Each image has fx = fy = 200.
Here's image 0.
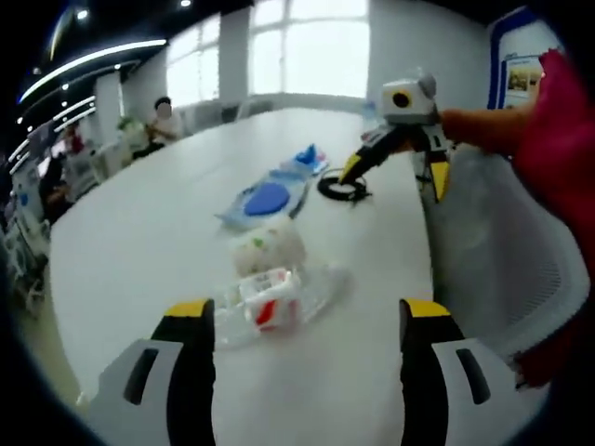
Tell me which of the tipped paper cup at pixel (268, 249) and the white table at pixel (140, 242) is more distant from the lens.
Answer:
white table
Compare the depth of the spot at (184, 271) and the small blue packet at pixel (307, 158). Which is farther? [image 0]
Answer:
small blue packet at pixel (307, 158)
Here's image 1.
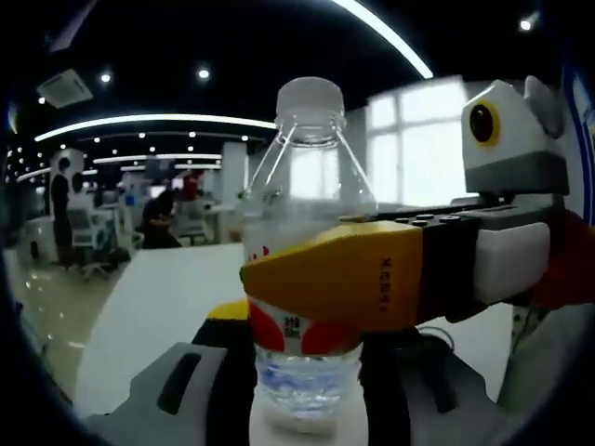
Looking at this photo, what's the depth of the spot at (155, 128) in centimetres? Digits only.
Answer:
354.8
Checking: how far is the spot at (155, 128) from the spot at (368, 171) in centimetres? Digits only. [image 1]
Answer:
507.1
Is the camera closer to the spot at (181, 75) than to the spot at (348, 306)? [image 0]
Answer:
no
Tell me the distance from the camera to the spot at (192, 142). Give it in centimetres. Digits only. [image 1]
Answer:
478.9
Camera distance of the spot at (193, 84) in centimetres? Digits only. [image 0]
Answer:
261.9
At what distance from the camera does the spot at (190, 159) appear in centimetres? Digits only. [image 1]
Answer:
478.4
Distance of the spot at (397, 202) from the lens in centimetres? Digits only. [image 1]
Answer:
258.4
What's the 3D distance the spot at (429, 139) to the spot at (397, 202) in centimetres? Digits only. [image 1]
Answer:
101.1
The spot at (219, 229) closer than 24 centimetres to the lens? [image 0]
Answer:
no
